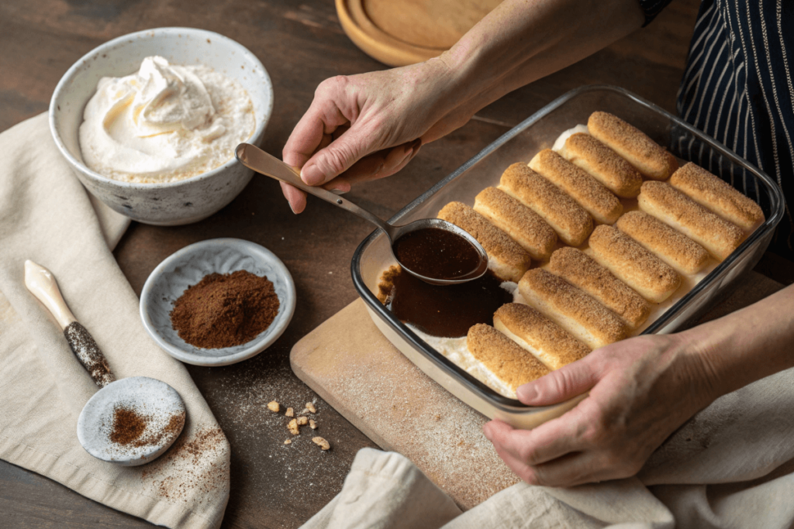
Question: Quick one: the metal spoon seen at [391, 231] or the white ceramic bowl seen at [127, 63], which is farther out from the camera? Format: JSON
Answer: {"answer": "white ceramic bowl"}

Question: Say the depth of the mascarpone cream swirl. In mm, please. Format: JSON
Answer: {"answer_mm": 677}

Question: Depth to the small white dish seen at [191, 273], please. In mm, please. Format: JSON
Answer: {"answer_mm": 667}

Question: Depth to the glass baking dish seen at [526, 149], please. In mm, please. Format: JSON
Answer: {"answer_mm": 716}

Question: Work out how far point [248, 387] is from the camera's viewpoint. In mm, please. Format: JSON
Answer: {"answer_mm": 629}

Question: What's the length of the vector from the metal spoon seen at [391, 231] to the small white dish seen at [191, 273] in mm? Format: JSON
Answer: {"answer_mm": 161}

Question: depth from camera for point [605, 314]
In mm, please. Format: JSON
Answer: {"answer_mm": 603}

